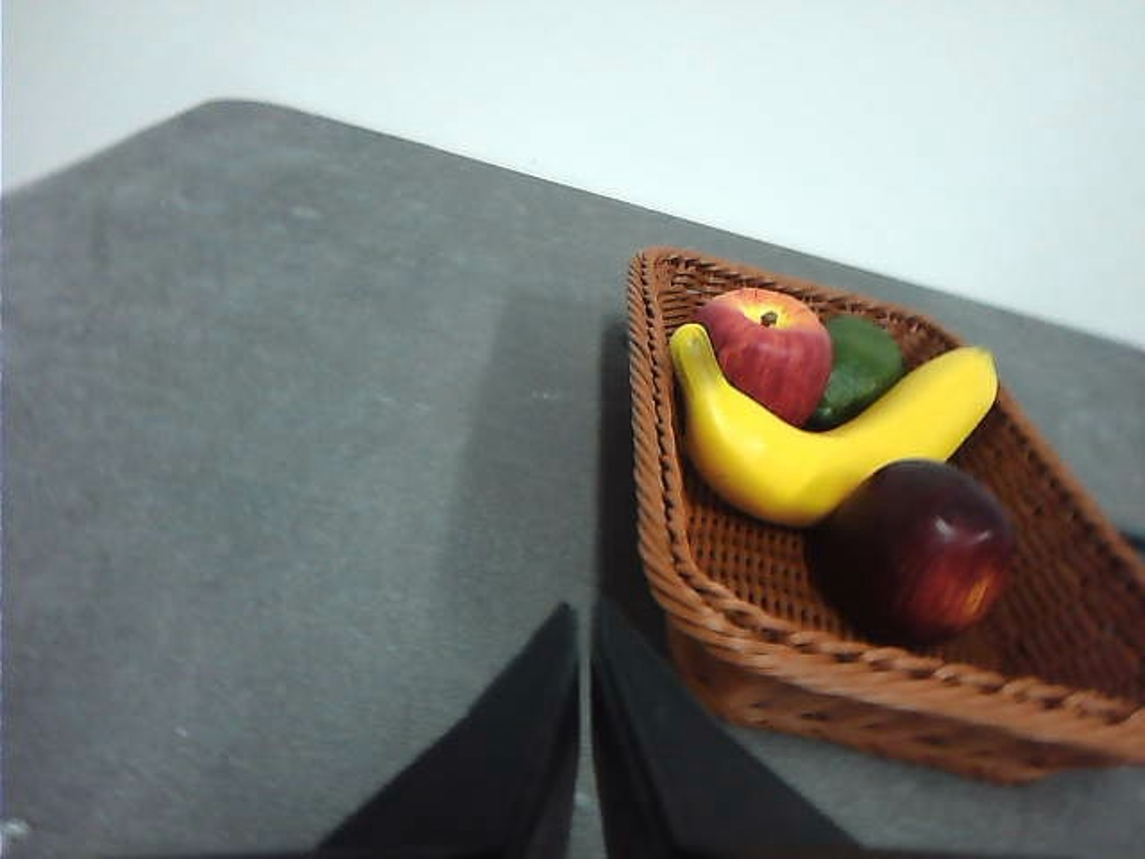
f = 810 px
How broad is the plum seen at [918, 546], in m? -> 0.069 meters.
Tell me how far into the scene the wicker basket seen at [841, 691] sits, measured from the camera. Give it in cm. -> 21.5 centimeters.
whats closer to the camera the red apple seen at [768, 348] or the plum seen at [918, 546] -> The plum.
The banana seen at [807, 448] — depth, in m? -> 0.324 meters.
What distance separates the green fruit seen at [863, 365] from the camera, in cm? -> 39.7 centimeters.
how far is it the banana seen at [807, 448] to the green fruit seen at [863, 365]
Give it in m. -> 0.095 meters.
